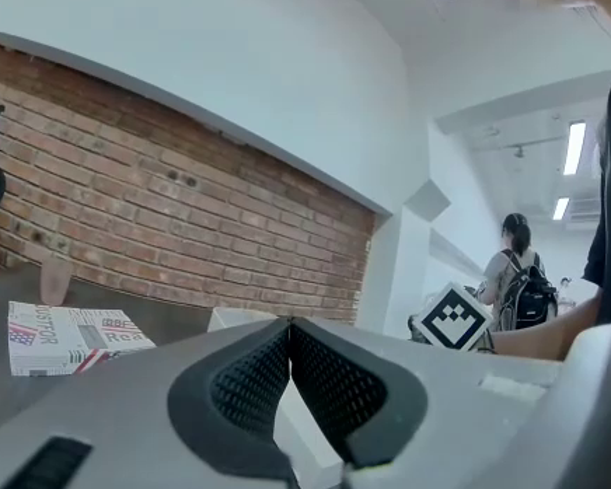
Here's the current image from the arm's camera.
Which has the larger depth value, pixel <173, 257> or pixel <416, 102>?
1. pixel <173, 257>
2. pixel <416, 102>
2
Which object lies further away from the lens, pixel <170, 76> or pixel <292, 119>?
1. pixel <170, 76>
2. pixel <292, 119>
2
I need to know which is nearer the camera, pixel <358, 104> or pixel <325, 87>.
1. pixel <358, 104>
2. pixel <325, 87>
2
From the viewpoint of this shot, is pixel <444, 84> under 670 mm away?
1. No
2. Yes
1
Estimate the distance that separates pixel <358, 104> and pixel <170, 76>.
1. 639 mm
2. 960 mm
2
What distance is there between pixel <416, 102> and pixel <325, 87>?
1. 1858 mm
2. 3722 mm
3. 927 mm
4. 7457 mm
3
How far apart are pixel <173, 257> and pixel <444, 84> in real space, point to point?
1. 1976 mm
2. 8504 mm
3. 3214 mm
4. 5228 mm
1
